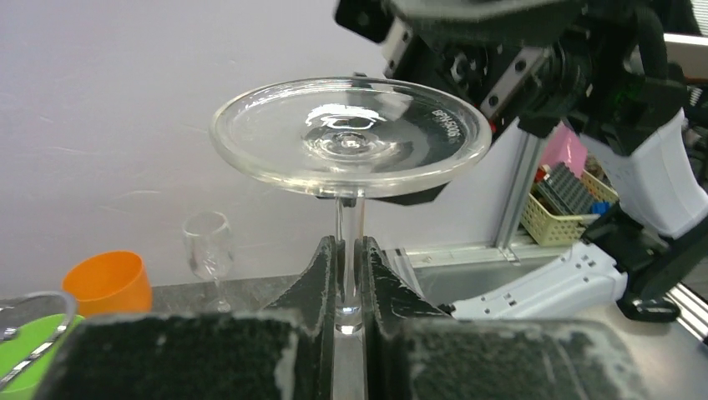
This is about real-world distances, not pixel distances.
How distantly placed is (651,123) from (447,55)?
6.49 inches

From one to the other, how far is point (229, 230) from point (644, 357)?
64.9 centimetres

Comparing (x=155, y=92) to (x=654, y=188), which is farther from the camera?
(x=155, y=92)

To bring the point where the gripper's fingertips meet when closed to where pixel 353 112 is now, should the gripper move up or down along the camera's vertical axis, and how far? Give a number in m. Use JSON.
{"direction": "up", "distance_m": 0.045}

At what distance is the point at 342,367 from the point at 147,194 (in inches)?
24.23

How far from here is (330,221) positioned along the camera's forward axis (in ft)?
2.193

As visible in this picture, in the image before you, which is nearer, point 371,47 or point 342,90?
point 342,90

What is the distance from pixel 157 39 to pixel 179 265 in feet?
1.245

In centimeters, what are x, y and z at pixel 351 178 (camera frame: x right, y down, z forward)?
(-0.2, -0.4, 7.2)

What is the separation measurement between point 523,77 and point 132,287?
17.48 inches

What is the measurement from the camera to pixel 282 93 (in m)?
0.108

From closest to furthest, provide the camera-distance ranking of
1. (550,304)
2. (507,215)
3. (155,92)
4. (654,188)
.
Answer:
(654,188) < (550,304) < (155,92) < (507,215)

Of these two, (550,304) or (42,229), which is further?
(42,229)

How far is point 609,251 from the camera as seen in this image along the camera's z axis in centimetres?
40.2

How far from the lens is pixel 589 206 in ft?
2.560

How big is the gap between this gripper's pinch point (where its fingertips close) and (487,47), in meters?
0.124

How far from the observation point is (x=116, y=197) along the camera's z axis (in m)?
0.572

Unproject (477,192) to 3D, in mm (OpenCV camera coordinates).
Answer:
(227, -17, 691)

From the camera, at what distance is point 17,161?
518 mm

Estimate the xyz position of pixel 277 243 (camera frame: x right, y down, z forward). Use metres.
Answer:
(-0.153, 0.080, 0.674)

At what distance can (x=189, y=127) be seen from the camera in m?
0.535

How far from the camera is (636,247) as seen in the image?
38.9 cm

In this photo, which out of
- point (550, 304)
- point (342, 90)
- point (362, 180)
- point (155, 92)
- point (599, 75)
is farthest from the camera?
point (155, 92)

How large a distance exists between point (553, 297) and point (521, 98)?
293 millimetres

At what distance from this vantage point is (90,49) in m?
0.461

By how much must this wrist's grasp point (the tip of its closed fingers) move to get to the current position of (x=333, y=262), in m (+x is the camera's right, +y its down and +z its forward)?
(-0.006, 0.000, -0.038)

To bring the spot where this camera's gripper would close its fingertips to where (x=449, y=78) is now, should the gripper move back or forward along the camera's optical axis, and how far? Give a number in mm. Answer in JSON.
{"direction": "forward", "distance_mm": 49}
